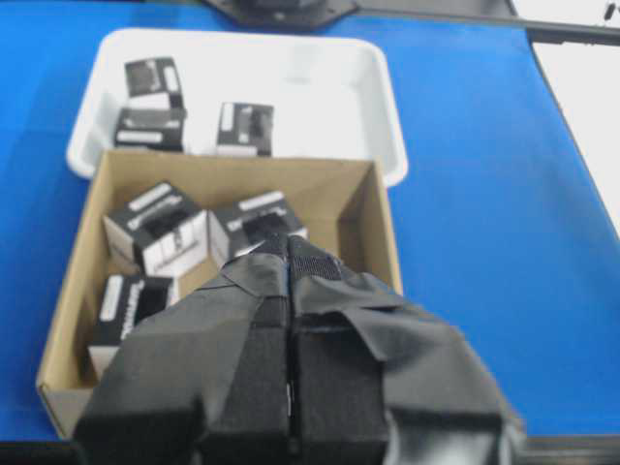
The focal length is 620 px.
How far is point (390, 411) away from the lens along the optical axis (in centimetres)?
7.9

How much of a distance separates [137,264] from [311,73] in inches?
11.69

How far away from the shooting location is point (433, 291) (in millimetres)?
458

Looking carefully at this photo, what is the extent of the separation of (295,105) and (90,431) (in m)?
0.537

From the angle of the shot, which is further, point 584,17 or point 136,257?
point 584,17

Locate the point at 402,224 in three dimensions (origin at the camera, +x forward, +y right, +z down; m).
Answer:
(0.502, 0.084, -0.003)

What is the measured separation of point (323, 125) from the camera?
0.578m

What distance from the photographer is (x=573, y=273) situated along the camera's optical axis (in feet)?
1.577

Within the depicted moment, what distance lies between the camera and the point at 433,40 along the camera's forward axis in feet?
2.278

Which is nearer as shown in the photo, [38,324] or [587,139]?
[38,324]

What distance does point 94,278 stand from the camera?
16.31 inches

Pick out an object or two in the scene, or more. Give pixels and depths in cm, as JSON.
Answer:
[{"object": "box", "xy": [372, 227], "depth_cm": 45.2}, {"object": "carton", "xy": [155, 227], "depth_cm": 41.6}]

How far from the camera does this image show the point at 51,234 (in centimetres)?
46.6

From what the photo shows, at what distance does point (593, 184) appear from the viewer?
555 mm

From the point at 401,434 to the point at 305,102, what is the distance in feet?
1.784

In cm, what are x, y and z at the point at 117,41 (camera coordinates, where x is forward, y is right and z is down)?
(58.6, -17.2, -17.8)

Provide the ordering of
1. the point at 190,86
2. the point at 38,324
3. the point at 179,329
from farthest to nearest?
the point at 190,86 > the point at 38,324 > the point at 179,329

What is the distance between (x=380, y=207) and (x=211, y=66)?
0.905ft
